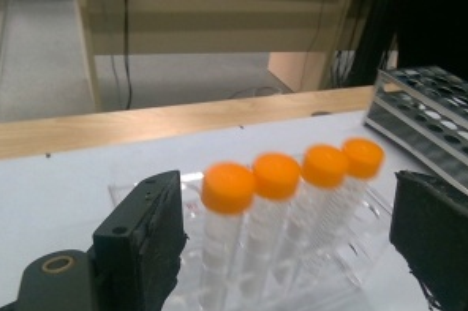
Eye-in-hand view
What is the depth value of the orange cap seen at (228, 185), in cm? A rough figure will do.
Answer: about 13 cm
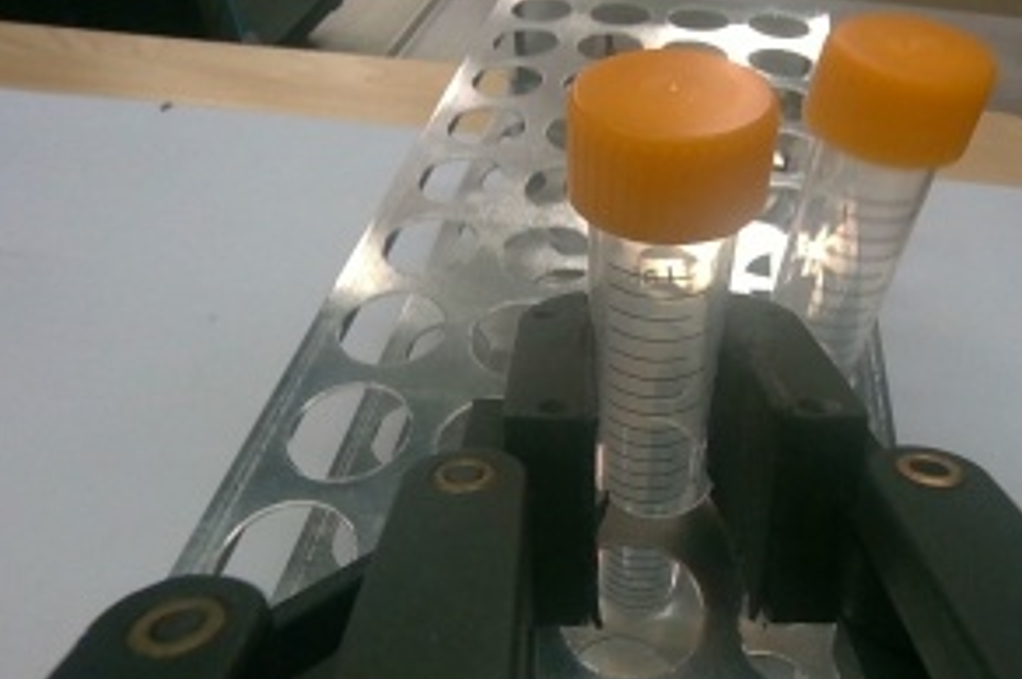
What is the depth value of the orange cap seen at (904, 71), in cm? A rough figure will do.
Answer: about 9 cm
